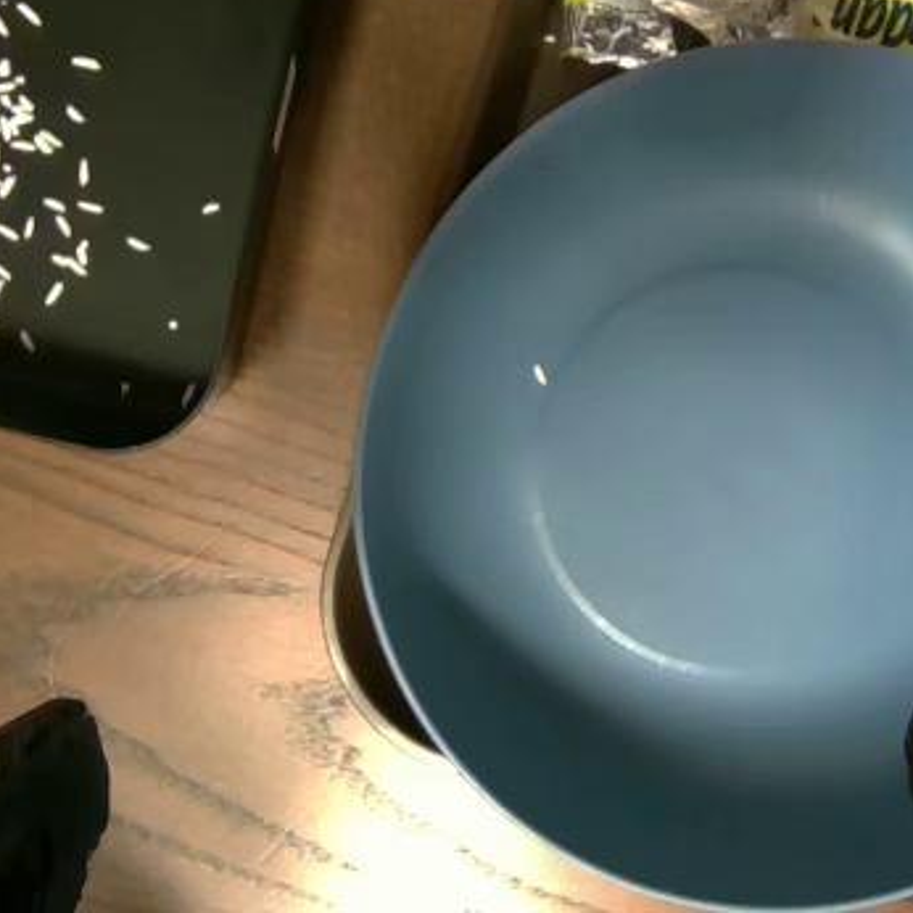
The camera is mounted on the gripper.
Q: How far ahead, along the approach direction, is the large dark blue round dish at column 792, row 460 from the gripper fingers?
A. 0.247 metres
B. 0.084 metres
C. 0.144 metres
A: C
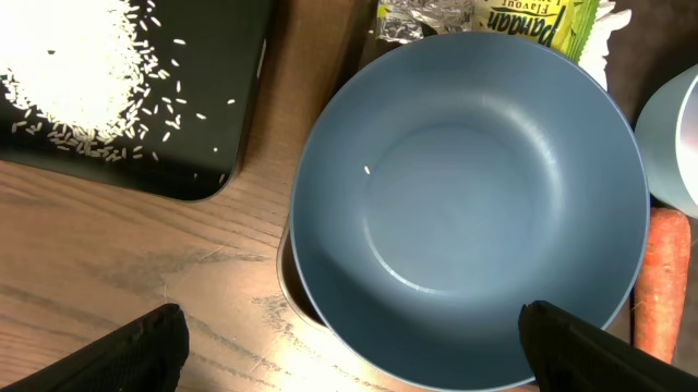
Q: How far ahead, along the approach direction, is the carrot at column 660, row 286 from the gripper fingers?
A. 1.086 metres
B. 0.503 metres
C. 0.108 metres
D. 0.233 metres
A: C
